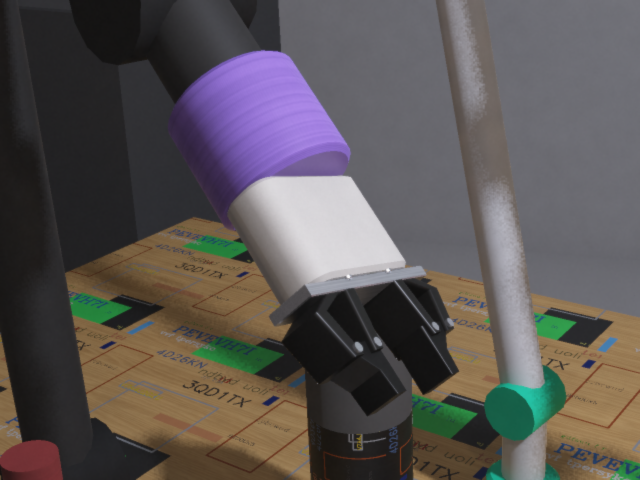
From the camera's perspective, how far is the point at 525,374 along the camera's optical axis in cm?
91.0

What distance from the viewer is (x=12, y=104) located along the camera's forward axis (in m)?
0.664

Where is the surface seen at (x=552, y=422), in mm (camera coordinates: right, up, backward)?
(252, -197, -1112)

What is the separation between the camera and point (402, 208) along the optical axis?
12.705ft

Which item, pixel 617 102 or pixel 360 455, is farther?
pixel 617 102

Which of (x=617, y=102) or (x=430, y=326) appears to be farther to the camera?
(x=617, y=102)

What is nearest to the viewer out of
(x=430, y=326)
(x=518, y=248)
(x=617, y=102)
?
(x=430, y=326)

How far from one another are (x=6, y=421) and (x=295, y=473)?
0.353 metres

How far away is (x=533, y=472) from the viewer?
0.942 meters

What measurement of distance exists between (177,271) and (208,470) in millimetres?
548

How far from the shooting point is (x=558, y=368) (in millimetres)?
1224

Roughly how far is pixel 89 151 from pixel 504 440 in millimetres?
1146

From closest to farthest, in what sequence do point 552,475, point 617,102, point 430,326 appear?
1. point 430,326
2. point 552,475
3. point 617,102

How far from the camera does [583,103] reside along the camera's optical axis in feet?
11.531

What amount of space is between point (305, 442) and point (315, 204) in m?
0.674

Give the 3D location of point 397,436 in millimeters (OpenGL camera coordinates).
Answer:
(63, -159, -831)

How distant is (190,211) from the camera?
1966 mm

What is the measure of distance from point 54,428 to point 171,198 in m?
1.206

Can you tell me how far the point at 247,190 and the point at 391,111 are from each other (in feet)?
10.971

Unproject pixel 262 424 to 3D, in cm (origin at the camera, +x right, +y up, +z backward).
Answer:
(-6.3, -20.4, -113.4)

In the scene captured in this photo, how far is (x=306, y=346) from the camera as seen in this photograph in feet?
1.392

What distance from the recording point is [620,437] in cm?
107.9

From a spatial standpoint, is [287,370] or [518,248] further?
[287,370]
